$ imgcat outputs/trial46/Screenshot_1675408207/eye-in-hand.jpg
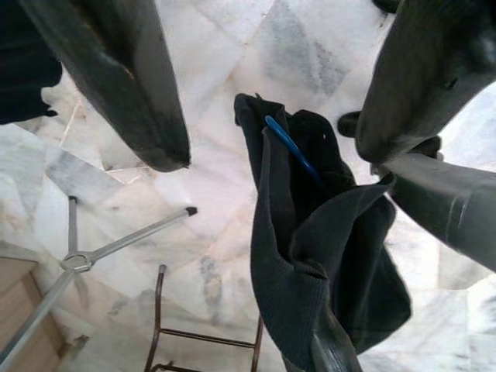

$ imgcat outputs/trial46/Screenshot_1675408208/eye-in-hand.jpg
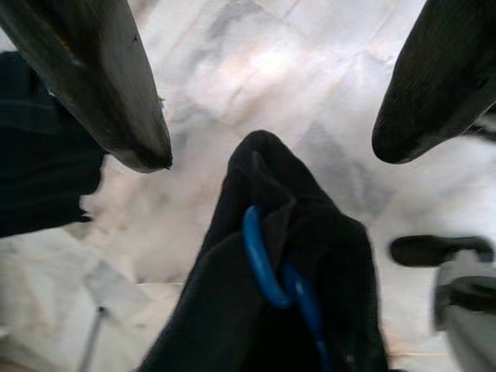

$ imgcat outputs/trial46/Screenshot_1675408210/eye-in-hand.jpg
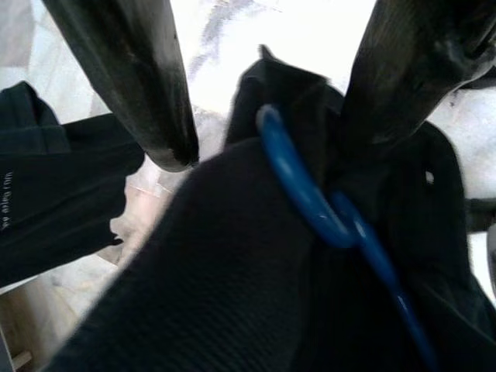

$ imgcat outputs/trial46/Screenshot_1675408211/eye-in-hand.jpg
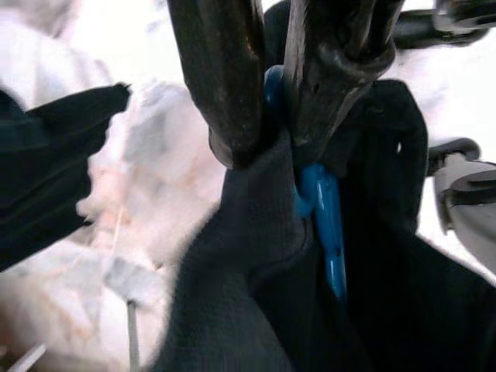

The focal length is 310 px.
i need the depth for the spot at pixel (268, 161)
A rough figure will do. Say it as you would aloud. Three inches
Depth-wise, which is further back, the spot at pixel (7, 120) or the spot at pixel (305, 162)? The spot at pixel (7, 120)
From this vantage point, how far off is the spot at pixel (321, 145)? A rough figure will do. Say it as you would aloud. Three inches
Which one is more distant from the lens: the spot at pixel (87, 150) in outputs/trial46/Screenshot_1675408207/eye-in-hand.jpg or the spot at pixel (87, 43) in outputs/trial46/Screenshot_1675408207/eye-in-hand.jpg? The spot at pixel (87, 150) in outputs/trial46/Screenshot_1675408207/eye-in-hand.jpg
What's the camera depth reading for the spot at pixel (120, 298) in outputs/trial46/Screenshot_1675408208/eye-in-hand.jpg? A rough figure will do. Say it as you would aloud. Thirty-seven inches
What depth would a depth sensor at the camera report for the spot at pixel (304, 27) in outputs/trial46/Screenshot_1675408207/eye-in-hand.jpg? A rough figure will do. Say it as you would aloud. Twenty-eight inches
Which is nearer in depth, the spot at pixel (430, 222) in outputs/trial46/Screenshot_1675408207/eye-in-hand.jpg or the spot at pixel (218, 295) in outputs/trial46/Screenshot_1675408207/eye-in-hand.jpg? The spot at pixel (430, 222) in outputs/trial46/Screenshot_1675408207/eye-in-hand.jpg
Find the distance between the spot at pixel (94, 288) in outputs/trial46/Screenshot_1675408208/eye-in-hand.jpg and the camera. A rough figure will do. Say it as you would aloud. Thirty-seven inches
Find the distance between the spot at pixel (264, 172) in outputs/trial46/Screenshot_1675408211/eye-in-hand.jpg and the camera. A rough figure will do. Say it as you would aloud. Three inches
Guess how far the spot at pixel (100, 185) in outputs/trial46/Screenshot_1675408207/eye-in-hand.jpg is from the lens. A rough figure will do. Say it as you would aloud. Thirty-eight inches
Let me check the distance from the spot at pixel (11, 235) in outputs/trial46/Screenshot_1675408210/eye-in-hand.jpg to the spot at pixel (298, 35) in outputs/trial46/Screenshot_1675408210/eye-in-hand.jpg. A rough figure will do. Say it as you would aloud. Twenty-six inches
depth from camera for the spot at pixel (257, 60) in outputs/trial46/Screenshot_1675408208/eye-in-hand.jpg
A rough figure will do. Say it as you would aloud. Twenty-eight inches
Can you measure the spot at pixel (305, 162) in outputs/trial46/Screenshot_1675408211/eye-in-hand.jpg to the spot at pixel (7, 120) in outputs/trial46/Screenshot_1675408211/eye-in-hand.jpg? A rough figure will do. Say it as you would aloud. Thirteen inches
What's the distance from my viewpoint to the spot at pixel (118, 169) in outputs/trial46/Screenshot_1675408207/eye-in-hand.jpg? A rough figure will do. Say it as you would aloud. Thirty-seven inches
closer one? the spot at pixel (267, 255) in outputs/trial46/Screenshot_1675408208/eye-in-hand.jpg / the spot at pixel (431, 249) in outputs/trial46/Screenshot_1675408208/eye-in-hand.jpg The spot at pixel (267, 255) in outputs/trial46/Screenshot_1675408208/eye-in-hand.jpg
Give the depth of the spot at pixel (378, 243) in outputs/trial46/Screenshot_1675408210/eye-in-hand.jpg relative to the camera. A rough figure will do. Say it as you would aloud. Three inches
